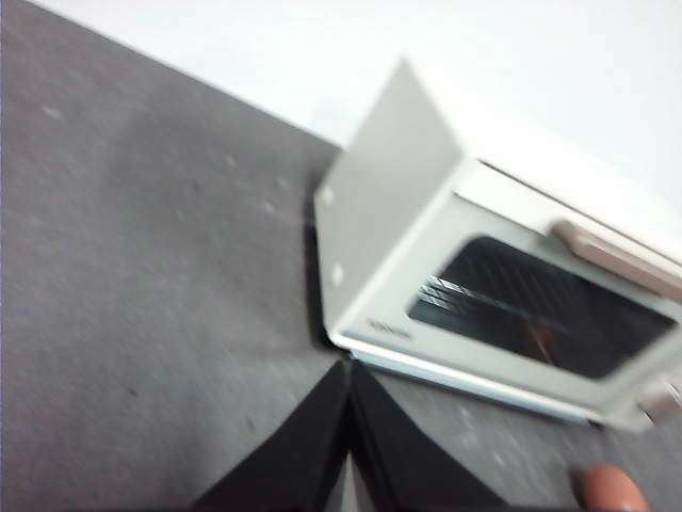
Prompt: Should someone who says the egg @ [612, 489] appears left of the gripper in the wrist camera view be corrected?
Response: yes

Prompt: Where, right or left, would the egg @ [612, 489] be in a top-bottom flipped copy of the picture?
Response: right

